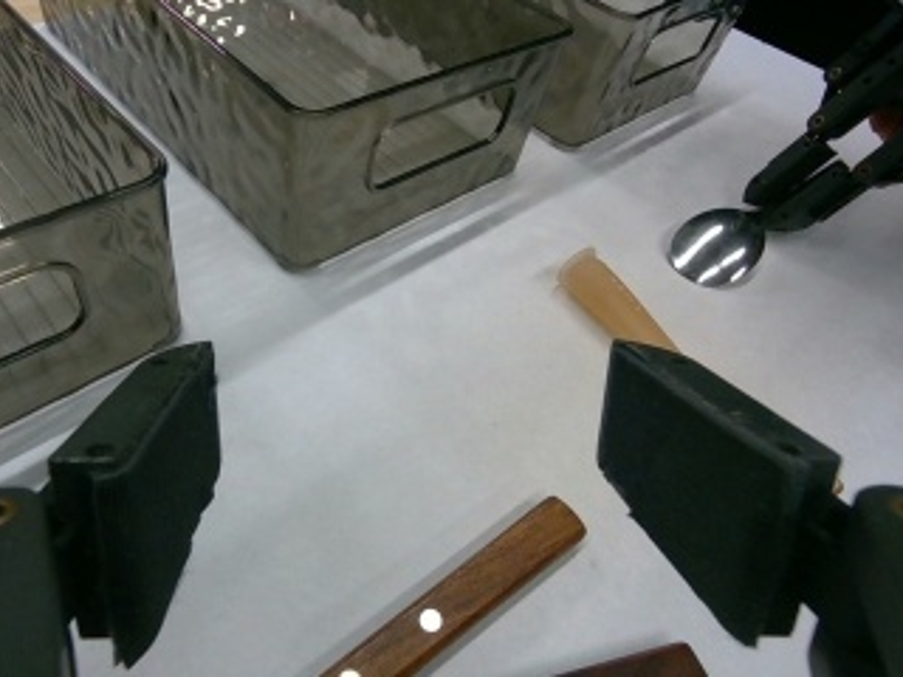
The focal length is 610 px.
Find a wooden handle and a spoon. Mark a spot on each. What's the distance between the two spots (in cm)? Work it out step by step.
Wooden handle: at (478, 585), depth ≈ 17.9 cm
Spoon: at (718, 241), depth ≈ 29.8 cm
Offset in the image plane ≈ 18.5 cm
Depth offset = 29.8 - 17.9 = 11.9 cm
Straight-line distance = √(offset in the image plane² + depth offset²) = √(18.5² + 11.9²) = 22.0 cm
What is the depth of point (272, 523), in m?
0.192
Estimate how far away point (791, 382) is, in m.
0.257
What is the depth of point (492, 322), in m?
0.257
